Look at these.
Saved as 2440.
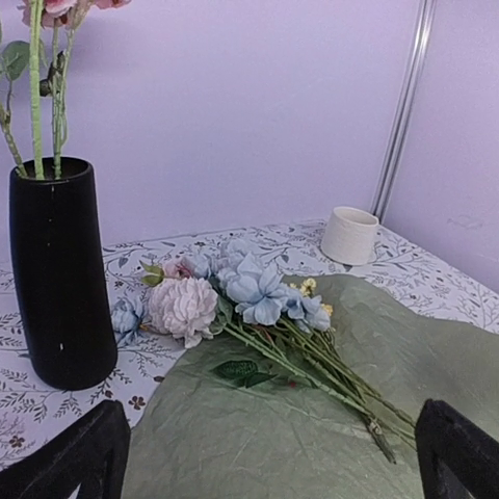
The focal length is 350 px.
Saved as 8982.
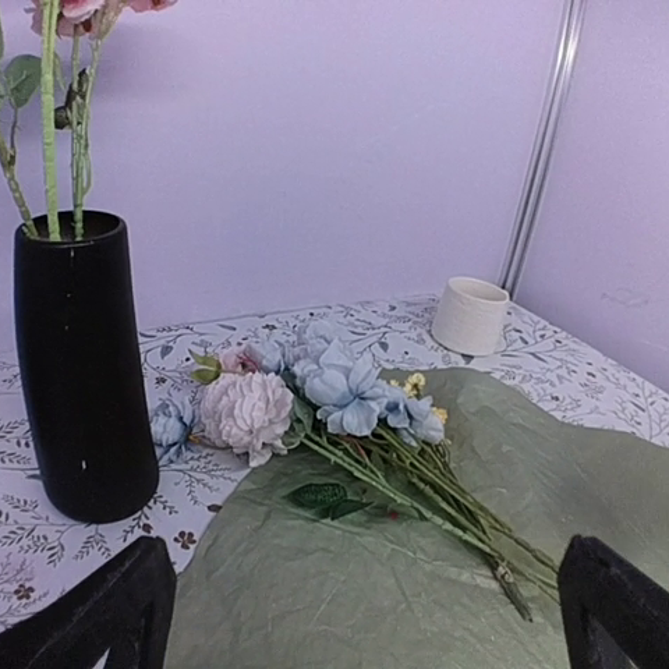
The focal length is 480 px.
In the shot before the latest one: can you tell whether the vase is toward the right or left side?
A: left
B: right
A

